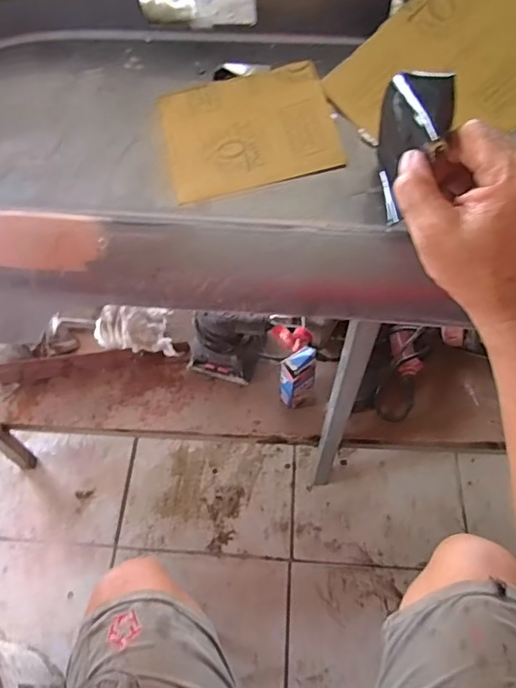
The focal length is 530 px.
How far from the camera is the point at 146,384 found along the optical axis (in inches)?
34.97

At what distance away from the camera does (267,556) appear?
0.884 meters

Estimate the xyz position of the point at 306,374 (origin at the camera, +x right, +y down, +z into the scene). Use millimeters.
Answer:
(72, 44, 780)

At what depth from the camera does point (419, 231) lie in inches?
12.96

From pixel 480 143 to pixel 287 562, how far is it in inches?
29.59

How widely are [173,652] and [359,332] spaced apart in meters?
0.402

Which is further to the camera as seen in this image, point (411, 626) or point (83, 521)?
point (83, 521)

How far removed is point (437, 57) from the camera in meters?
0.438

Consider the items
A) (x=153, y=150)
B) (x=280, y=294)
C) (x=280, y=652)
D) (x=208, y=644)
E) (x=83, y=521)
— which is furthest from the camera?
(x=83, y=521)

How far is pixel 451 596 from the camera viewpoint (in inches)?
23.29

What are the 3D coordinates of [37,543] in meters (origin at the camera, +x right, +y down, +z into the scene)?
(-0.375, 0.340, 0.898)

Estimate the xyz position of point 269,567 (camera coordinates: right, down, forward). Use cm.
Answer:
(1.9, 37.1, 87.6)

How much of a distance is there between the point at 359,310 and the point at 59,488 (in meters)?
0.745

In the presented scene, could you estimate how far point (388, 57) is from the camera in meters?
0.442

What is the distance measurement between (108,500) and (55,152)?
0.654 m

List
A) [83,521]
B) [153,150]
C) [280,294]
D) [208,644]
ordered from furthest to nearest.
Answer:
[83,521] → [208,644] → [153,150] → [280,294]

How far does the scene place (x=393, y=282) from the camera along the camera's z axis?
0.401 m

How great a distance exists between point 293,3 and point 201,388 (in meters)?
0.578

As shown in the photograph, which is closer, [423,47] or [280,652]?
[423,47]

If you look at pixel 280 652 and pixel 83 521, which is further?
pixel 83 521

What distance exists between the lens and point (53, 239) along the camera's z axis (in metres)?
0.405

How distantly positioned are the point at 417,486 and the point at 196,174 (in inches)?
29.19

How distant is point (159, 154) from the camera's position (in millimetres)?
444
